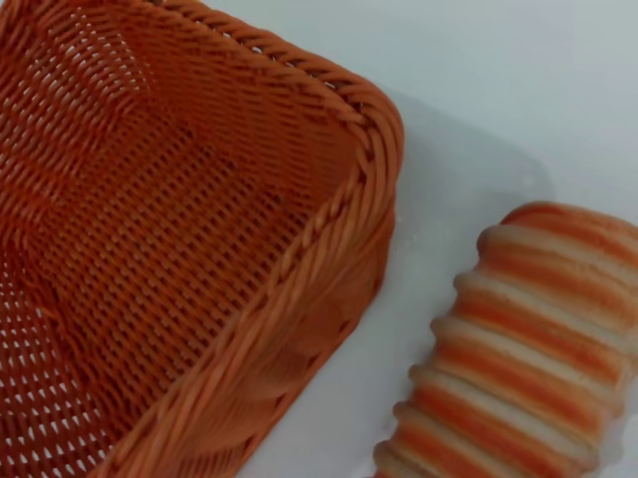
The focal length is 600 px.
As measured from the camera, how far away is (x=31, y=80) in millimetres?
352

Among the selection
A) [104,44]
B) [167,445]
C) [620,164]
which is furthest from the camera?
[104,44]

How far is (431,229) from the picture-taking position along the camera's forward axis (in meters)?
0.284

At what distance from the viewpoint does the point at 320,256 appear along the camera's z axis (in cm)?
18.0

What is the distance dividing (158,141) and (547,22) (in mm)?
228

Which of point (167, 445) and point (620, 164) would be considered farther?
point (620, 164)

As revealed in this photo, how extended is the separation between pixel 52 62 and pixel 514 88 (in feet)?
0.850

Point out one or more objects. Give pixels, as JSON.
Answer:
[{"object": "ridged crust", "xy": [528, 349]}]

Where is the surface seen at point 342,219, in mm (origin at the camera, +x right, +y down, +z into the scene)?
(5, -6, 182)

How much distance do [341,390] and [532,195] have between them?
122 mm

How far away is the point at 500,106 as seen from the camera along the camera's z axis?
0.971 feet

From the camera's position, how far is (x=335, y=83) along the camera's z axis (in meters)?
0.213

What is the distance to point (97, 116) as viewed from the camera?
1.243ft

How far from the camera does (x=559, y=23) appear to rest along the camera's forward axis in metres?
0.302

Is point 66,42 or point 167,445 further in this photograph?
point 66,42

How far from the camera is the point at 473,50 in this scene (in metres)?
0.317

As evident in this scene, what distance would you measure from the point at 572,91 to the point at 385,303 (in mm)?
132

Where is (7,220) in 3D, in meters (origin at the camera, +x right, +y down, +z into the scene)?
(-0.193, -0.012, 0.370)
